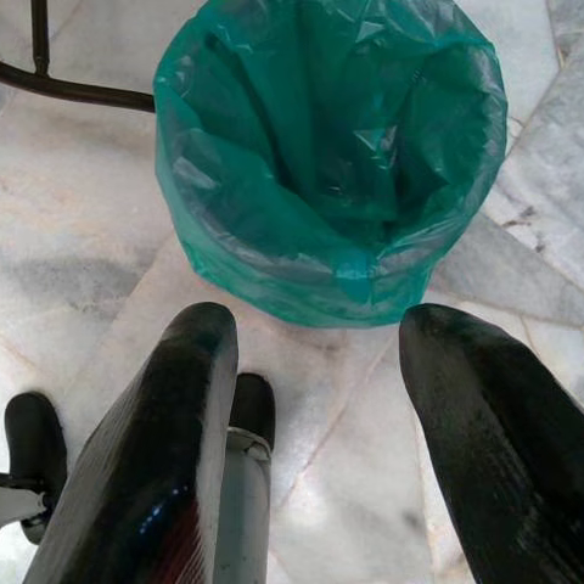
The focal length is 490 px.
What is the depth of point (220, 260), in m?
0.410
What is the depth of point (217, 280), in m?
0.455
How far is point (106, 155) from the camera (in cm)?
69.1
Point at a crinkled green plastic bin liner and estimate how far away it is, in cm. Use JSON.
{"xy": [333, 157], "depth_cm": 55.5}
